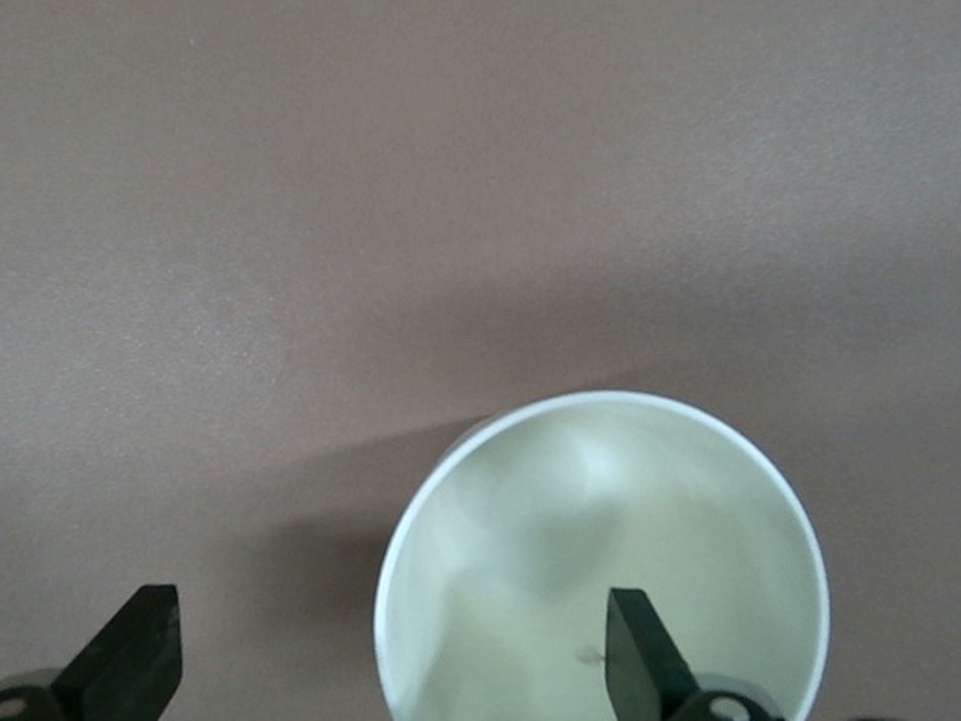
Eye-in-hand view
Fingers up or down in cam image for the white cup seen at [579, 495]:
up
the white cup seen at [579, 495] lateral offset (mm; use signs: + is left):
-49
